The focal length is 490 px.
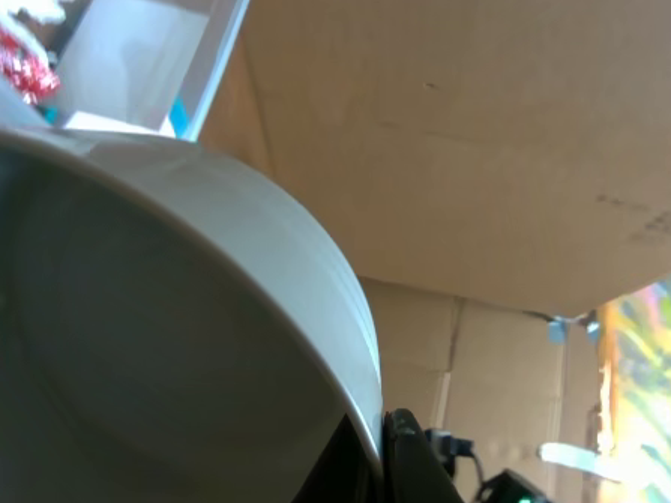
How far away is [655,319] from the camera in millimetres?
1420

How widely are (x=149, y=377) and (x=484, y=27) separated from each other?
0.49 m

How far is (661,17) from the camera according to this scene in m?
0.43

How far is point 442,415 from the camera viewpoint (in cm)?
128.2

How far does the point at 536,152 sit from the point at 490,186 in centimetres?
11.8

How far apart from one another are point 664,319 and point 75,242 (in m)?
1.71

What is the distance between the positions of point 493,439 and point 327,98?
1.04m

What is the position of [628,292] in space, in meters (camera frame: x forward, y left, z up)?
(1.004, -0.638, -0.088)

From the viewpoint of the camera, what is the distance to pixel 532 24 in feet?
1.55

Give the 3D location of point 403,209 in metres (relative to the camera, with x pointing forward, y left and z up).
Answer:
(0.909, -0.128, 0.079)

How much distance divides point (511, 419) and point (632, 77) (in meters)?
1.04

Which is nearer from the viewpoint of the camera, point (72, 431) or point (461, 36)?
point (72, 431)

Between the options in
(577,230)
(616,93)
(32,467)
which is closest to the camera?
(32,467)

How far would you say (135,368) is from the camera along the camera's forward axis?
0.14 meters

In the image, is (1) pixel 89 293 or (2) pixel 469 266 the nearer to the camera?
(1) pixel 89 293

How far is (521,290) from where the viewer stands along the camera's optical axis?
114.6cm

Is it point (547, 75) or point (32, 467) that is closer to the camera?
point (32, 467)

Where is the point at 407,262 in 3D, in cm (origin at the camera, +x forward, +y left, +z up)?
(115.1, -17.3, -2.5)

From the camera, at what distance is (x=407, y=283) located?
129.9 centimetres

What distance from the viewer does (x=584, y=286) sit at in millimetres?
1041

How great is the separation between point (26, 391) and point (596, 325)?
1541 mm

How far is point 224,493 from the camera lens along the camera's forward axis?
0.14 m

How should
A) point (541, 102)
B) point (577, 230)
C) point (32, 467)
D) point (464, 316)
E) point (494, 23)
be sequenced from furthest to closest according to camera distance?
point (464, 316), point (577, 230), point (541, 102), point (494, 23), point (32, 467)
